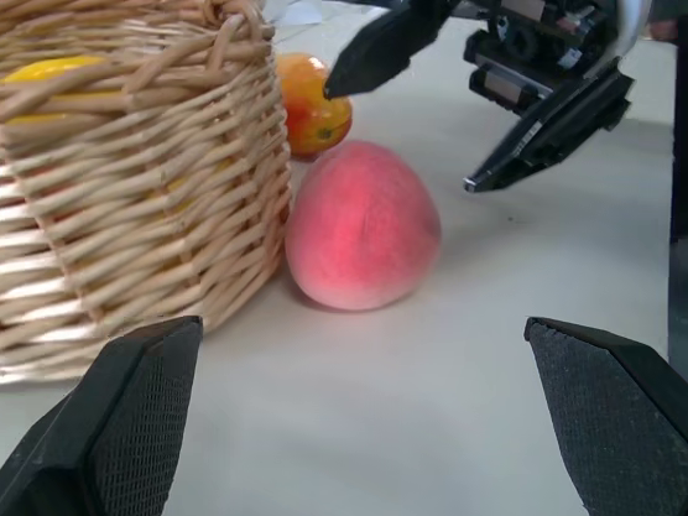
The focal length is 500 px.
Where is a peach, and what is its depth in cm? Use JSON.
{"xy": [364, 222], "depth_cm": 19.5}
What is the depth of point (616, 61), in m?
0.18
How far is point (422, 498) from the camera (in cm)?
15.8
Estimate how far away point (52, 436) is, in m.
0.06
